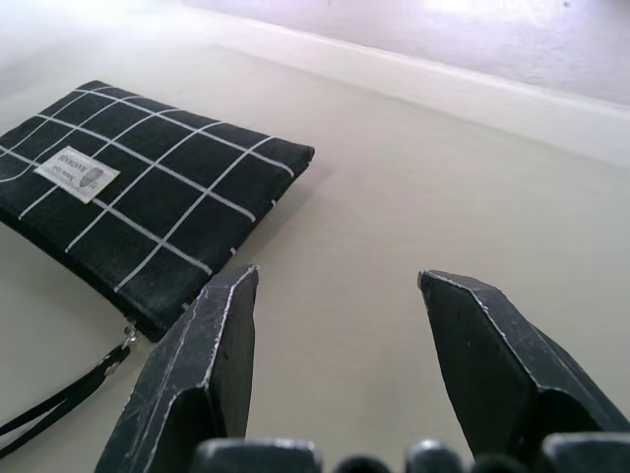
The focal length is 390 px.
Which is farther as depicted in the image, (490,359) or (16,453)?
(16,453)

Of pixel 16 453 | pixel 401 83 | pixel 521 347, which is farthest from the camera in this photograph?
pixel 401 83

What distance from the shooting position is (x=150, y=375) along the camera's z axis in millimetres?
60

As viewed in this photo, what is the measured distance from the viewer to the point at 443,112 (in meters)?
0.256

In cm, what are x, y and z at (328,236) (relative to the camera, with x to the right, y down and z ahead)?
(0.9, 0.0, 20.2)

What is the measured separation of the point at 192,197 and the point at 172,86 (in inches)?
5.94

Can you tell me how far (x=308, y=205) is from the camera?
217 mm

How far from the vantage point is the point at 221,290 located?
7.7 centimetres

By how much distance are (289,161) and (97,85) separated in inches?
7.22

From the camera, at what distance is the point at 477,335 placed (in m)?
0.072

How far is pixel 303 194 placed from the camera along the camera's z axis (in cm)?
22.3

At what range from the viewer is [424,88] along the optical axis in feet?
0.901

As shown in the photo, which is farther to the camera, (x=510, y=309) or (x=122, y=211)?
(x=122, y=211)

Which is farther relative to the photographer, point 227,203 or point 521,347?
point 227,203

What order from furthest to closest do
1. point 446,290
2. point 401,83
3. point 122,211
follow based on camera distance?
point 401,83
point 122,211
point 446,290

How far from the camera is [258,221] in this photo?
19.7cm

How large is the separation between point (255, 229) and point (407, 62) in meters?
0.187

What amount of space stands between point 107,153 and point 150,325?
0.125 metres

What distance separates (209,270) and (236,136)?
0.091 m

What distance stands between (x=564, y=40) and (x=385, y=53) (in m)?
0.137

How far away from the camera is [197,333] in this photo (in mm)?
66

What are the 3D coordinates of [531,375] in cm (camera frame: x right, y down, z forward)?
(3.4, 2.1, 5.9)

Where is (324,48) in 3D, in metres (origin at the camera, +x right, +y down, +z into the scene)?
(0.012, -0.155, 0.320)
